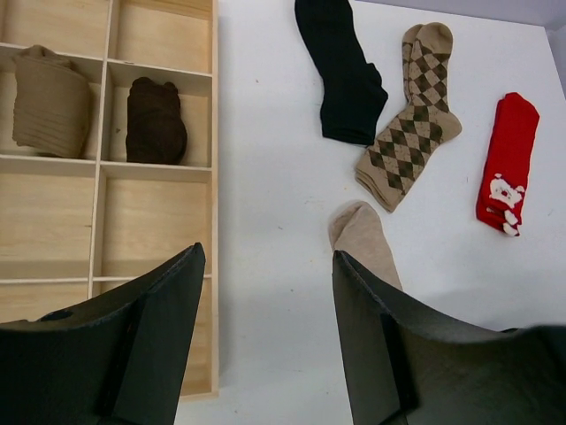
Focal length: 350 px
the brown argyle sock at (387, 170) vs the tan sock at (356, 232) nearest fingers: the tan sock
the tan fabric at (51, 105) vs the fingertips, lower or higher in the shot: higher
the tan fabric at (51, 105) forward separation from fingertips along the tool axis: 19 cm
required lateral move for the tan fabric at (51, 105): left
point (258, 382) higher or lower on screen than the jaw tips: lower
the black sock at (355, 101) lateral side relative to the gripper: right
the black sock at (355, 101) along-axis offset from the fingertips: 34 cm
